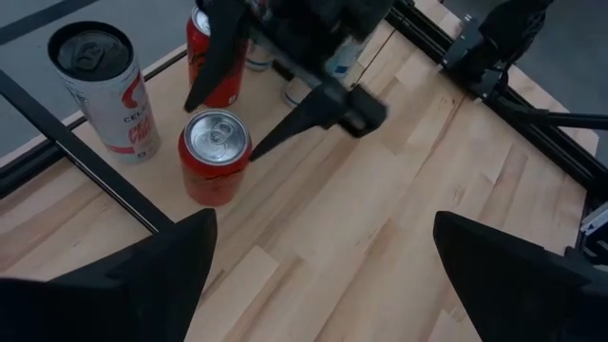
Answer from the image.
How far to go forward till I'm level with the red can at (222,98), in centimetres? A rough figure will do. ~30 cm
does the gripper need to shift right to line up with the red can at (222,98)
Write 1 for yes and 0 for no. 0
